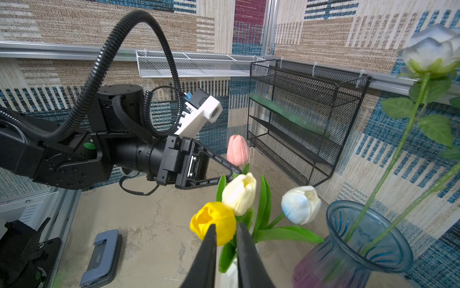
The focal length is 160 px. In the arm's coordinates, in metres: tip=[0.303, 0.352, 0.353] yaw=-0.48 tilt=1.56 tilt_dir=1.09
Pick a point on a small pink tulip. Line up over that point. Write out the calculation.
Small pink tulip: at (238, 149)
Going straight down, the gripper lands: below the picture
Gap right in the picture: about 0.016 m
Gap up in the picture: about 0.142 m
Picture right, in the arm's axes = (cos(yaw), sin(yaw)) = (cos(-0.48), sin(-0.48)) = (0.887, -0.462)
Picture up, in the arm's axes = (-sin(yaw), cos(yaw)) = (0.462, 0.887)
Move = gap right * picture right + gap up * picture up = 0.016 * (0.887, -0.462) + 0.142 * (0.462, 0.887) = (0.080, 0.119) m
New position = tip + move = (0.303, 0.352) + (0.080, 0.119) = (0.383, 0.471) m
Length of the move = sqrt(0.080^2 + 0.119^2) = 0.143 m
Lined up to begin with (within 0.02 m)? 0.143 >= 0.02, so no
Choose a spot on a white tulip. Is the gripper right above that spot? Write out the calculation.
White tulip: at (238, 194)
Going straight down, the gripper lands: below the picture
Gap right in the picture: about 0.011 m
Gap up in the picture: about 0.053 m
Picture right, in the arm's axes = (cos(yaw), sin(yaw)) = (cos(-0.48), sin(-0.48)) = (0.887, -0.462)
Picture up, in the arm's axes = (-sin(yaw), cos(yaw)) = (0.462, 0.887)
Move = gap right * picture right + gap up * picture up = 0.011 * (0.887, -0.462) + 0.053 * (0.462, 0.887) = (0.034, 0.042) m
New position = tip + move = (0.303, 0.352) + (0.034, 0.042) = (0.337, 0.394) m
Length of the move = sqrt(0.034^2 + 0.042^2) = 0.054 m
Lined up (within 0.02 m)? 0.054 >= 0.02, so no
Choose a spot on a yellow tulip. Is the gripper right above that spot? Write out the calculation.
Yellow tulip: at (221, 217)
Going straight down, the gripper lands: below the picture
Gap right in the picture: about -0.005 m
Gap up in the picture: about 0.031 m
Picture right, in the arm's axes = (cos(yaw), sin(yaw)) = (cos(-0.48), sin(-0.48)) = (0.887, -0.462)
Picture up, in the arm's axes = (-sin(yaw), cos(yaw)) = (0.462, 0.887)
Move = gap right * picture right + gap up * picture up = -0.005 * (0.887, -0.462) + 0.031 * (0.462, 0.887) = (0.010, 0.030) m
New position = tip + move = (0.303, 0.352) + (0.010, 0.030) = (0.313, 0.382) m
Length of the move = sqrt(0.010^2 + 0.030^2) = 0.032 m
Lined up (within 0.02 m)? 0.032 >= 0.02, so no
